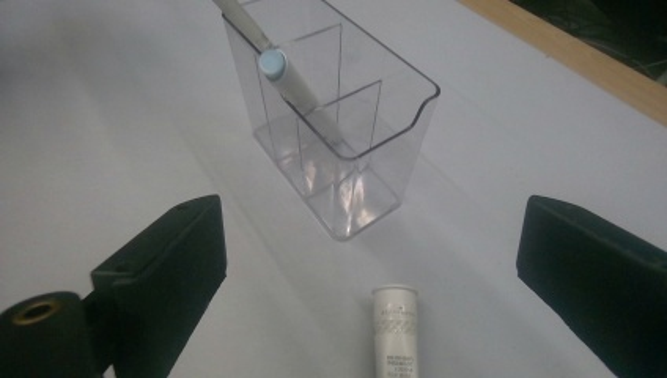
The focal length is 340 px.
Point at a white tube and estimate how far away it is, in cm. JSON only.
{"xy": [395, 296], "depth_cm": 18.6}
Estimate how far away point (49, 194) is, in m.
0.25
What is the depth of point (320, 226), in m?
0.24
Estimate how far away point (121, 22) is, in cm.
37.4
